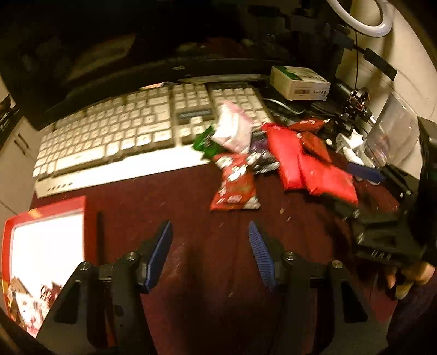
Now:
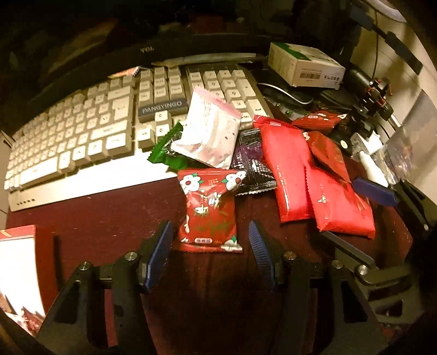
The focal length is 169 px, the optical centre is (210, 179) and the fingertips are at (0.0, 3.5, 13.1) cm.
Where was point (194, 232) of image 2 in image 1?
[228, 193]
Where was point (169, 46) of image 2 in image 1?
[195, 67]
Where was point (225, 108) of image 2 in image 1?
[243, 116]
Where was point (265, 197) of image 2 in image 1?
[272, 175]
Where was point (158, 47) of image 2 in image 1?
[186, 67]
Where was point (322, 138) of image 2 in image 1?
[310, 136]
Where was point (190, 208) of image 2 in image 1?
[224, 177]
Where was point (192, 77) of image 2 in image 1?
[215, 93]
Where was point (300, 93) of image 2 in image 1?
[295, 105]
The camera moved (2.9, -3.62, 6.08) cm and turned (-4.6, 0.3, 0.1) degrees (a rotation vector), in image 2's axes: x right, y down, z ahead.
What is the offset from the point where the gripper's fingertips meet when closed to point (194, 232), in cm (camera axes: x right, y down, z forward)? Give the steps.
Match in image 1: (228, 193)
Lens distortion: small
Without the rotation = (228, 193) rotated by (4.6, -0.3, -0.1) degrees = (227, 179)
Shift in y = 179 - 232 = -53 px
Pixels from centre = 179 - 179 = 0 px
Depth = (focal length * move down - pixels from centre * move ahead) / shift = (169 * (-3.62) - 0 * 6.08) / (-53) = (-611.78 - 0) / (-53) = -611.78 / (-53) = 11.5 cm
Right of the camera: about -1.1 cm
Down from the camera: about 3.8 cm
Offset = (right, down, depth) - fingertips = (-1.1, 3.8, 11.5) - (0.0, 3.5, 13.1) = (-1.1, 0.3, -1.6) cm
Is that point where the fingertips would close? yes
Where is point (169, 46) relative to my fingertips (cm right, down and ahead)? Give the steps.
Match in image 1: (195, 67)
Lens distortion: too large to triangulate
Estimated depth: about 17.2 cm
Right of the camera: about -5.5 cm
Down from the camera: about -18.1 cm
Offset = (right, down, depth) - fingertips = (-5.5, -18.1, 17.2) - (0.0, 3.5, 13.1) = (-5.5, -21.6, 4.1) cm
Is that point where the fingertips would close? no
